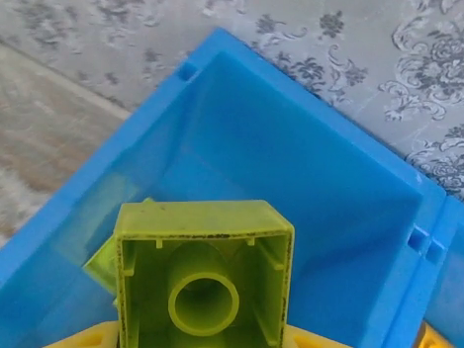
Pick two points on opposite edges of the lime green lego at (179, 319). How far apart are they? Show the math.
Actual size ≈ 3.0 cm
Edges: (120, 319), (284, 319)
Apparent size = 284 − 120 = 164 px
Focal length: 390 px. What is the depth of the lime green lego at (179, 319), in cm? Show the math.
Depth = focal length × actual size ÷ apparent size = 390 × 3.0 ÷ 164 = 7.1 cm
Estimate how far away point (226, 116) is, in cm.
24.0
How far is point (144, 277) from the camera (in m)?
0.081
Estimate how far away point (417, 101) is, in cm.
19.9
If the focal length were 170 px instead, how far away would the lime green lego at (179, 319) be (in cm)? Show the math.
Depth = focal length × actual size ÷ apparent size = 170 × 3.0 ÷ 164 = 3.1 cm
